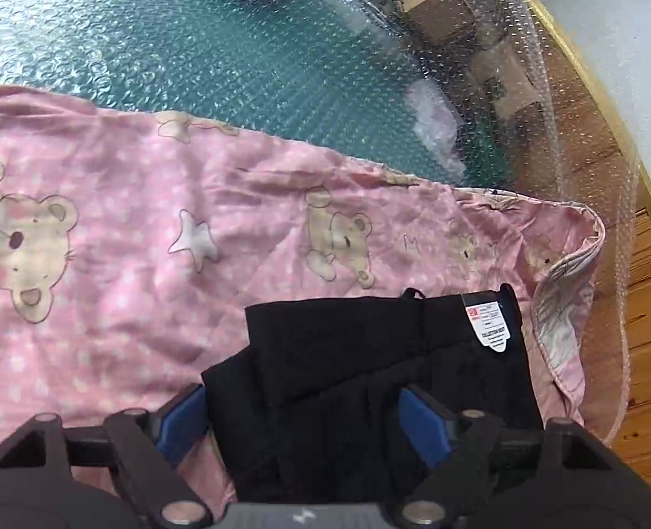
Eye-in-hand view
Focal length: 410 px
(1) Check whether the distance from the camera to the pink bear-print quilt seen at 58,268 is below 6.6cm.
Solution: no
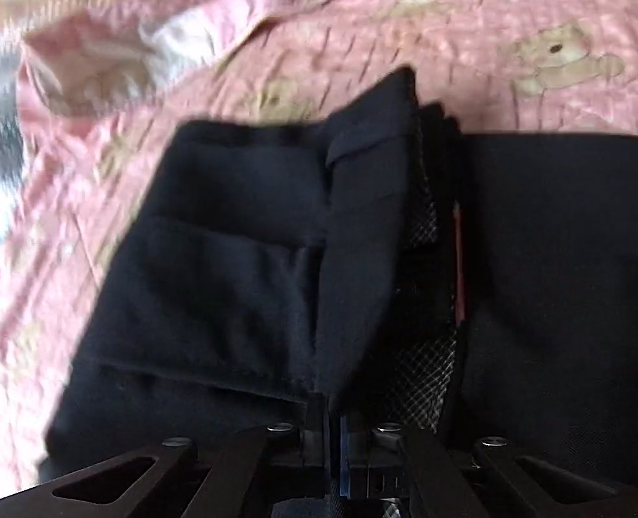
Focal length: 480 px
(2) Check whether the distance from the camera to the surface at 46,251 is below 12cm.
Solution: no
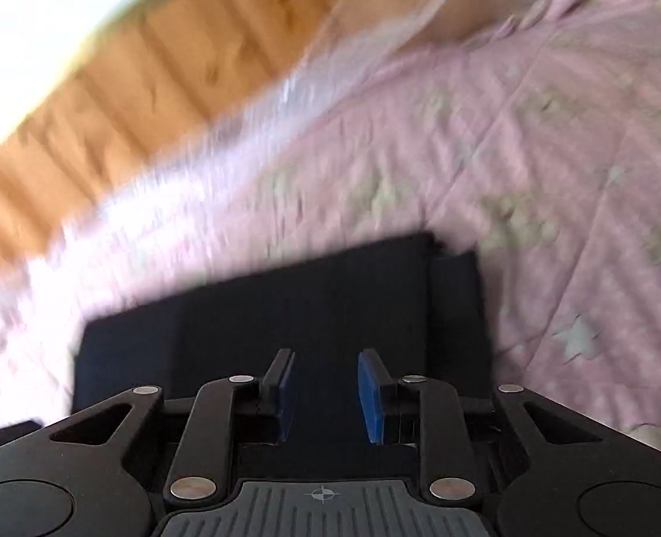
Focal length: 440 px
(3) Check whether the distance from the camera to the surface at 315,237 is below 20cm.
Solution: no
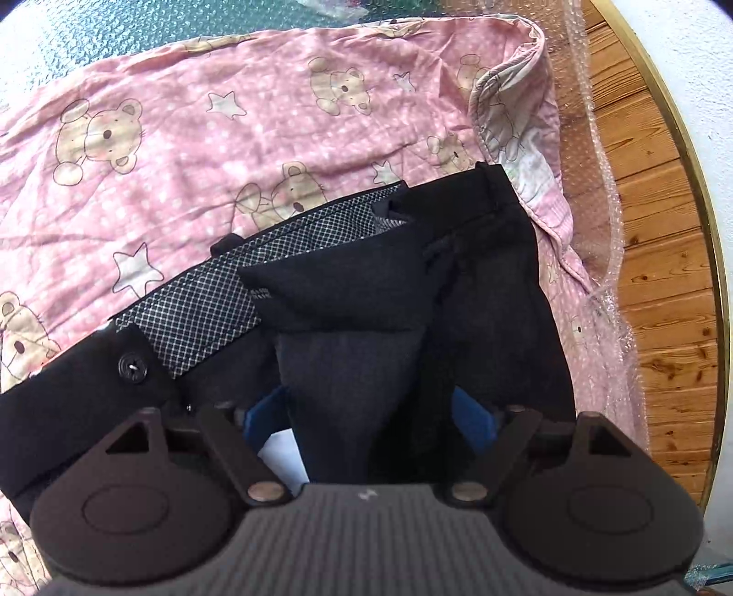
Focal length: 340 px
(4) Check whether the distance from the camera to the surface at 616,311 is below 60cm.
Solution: yes
